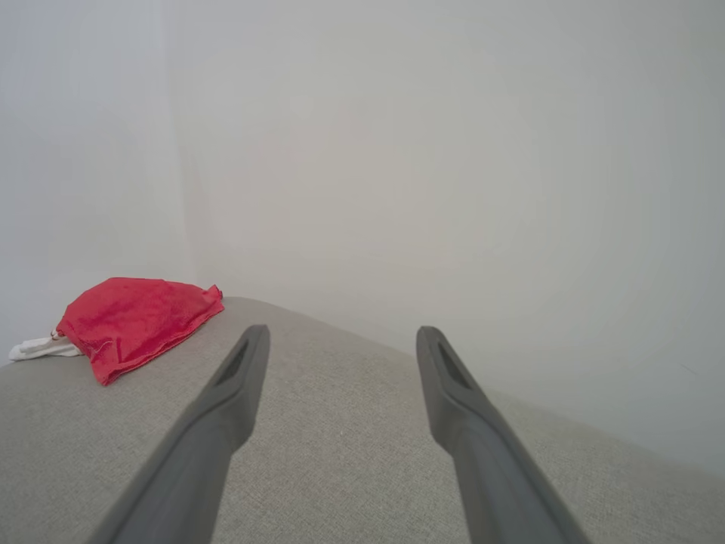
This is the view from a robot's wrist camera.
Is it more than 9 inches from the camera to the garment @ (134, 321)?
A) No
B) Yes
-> B
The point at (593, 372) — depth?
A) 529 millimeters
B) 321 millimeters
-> A
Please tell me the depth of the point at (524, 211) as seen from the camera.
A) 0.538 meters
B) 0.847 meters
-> A
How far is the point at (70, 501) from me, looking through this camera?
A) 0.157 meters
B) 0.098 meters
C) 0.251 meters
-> C
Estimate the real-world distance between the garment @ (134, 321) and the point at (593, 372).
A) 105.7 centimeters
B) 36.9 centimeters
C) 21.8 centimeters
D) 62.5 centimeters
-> D
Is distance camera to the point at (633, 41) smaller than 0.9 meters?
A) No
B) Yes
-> B
